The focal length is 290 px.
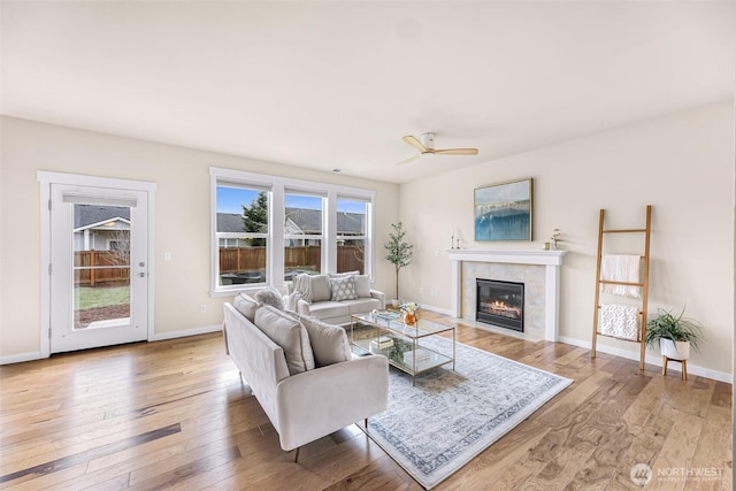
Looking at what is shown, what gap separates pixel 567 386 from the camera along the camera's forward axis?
2.70m

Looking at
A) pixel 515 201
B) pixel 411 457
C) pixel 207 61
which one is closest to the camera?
pixel 411 457

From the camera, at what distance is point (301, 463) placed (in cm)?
177

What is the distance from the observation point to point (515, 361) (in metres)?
3.28

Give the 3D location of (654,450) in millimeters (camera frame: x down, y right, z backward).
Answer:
(1307, 1833, -1880)

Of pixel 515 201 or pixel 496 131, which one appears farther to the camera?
pixel 515 201

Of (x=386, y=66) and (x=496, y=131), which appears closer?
(x=386, y=66)

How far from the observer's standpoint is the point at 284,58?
2.17 metres

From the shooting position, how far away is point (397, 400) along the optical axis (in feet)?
8.07

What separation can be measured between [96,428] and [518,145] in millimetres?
5190

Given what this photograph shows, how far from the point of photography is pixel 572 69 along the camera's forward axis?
2287mm

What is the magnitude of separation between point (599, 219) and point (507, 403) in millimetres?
2580

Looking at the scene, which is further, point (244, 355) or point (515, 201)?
point (515, 201)

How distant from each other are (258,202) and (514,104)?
384 centimetres

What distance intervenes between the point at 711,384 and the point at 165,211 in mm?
6386

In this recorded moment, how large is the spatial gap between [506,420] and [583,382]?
119 centimetres

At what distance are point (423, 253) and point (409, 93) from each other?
12.3 ft

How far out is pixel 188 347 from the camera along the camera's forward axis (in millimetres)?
3701

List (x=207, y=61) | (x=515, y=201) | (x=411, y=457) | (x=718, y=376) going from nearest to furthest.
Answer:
(x=411, y=457) → (x=207, y=61) → (x=718, y=376) → (x=515, y=201)

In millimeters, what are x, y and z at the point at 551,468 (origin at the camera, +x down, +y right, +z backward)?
(1309, 1076, -1727)

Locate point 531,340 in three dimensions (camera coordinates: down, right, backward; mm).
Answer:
(1297, 2227, -4000)

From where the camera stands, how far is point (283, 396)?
5.48 feet

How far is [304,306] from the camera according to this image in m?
3.98
